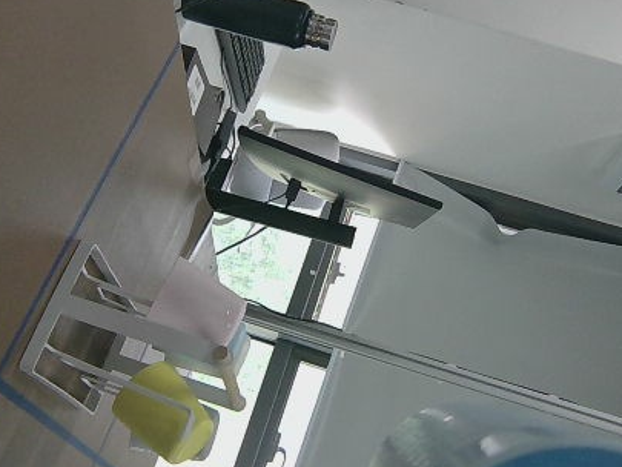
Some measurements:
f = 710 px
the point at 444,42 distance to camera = 2.39 metres
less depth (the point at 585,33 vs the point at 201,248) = the point at 201,248
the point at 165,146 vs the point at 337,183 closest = the point at 165,146
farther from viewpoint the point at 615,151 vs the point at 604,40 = the point at 615,151
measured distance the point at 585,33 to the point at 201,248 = 1.67 metres
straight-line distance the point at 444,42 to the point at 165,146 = 1.75 metres
